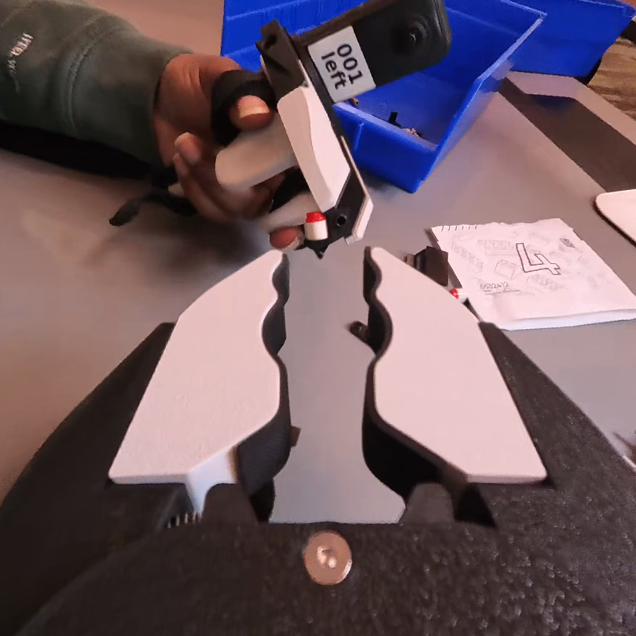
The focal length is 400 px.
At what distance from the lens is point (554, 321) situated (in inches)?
10.24

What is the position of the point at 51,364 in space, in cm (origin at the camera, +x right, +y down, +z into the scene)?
(-12.7, 2.1, 19.6)

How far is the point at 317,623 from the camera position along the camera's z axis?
1.88 inches

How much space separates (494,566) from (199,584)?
3.6 centimetres

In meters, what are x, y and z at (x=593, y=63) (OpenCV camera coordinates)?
(0.443, -0.411, 0.586)

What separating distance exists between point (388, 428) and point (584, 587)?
0.105ft

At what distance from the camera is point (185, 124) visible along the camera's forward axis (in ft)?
0.737

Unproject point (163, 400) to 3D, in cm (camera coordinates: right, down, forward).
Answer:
(-2.9, 1.5, 7.8)

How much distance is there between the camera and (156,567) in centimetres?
5.3

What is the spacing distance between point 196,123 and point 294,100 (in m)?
0.095

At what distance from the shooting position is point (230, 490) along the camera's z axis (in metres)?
0.063

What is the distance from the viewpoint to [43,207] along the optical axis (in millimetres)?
253

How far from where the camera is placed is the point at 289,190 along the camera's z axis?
0.687ft

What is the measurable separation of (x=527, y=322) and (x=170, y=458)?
0.246 metres

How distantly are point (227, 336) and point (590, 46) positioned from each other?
0.763 m

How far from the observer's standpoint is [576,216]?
13.84 inches

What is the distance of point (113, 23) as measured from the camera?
0.231 m

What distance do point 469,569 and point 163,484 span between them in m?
0.045
